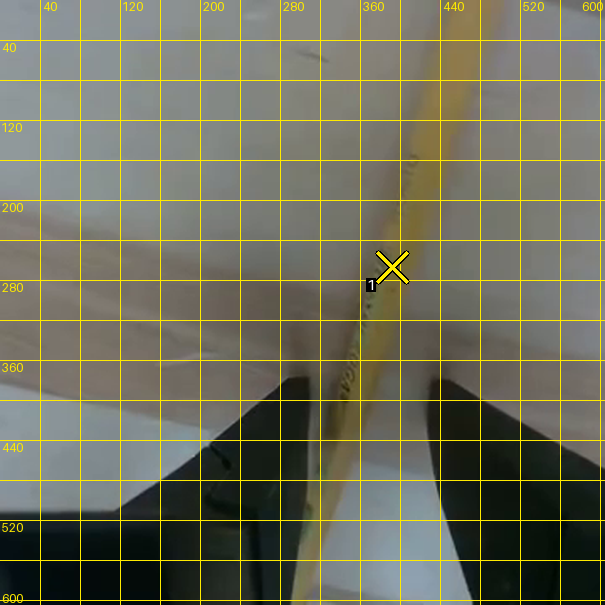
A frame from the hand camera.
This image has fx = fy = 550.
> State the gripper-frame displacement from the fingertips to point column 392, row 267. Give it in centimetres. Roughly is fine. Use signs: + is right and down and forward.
(+0, -3, -1)
